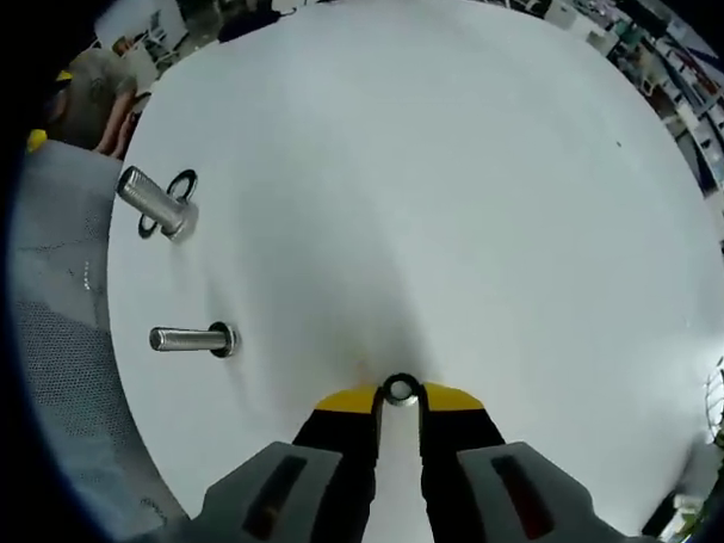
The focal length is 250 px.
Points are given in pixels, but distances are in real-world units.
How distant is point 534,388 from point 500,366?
0.03 meters

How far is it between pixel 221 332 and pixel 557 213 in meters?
0.23

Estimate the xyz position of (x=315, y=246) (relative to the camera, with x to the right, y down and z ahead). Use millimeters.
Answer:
(-26, -14, 141)

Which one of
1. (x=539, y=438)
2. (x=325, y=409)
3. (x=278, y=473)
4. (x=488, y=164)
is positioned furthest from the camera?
(x=488, y=164)

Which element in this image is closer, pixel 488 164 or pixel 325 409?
pixel 325 409

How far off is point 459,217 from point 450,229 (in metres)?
0.01

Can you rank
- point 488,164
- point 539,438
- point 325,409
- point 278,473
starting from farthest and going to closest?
point 488,164
point 539,438
point 325,409
point 278,473

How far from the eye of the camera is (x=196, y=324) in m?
0.13

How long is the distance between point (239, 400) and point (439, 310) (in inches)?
4.99

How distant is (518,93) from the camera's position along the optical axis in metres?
0.17

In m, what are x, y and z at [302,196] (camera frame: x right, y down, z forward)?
(-0.037, -0.046, 0.149)

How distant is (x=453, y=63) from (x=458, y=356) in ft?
0.90

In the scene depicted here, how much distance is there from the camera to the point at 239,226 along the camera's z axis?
0.482ft

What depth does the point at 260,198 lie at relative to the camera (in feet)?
0.49

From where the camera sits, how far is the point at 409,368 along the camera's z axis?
0.12 meters

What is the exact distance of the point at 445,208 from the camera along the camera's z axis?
0.14 meters

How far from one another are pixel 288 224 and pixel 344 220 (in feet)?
0.11

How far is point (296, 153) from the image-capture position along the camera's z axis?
0.519ft

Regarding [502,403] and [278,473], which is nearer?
[278,473]

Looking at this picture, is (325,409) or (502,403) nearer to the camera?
(325,409)

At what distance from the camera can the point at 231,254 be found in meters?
0.14

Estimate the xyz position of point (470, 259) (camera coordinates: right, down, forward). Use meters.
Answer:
(0.062, -0.007, 0.135)

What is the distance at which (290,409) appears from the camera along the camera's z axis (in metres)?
0.12
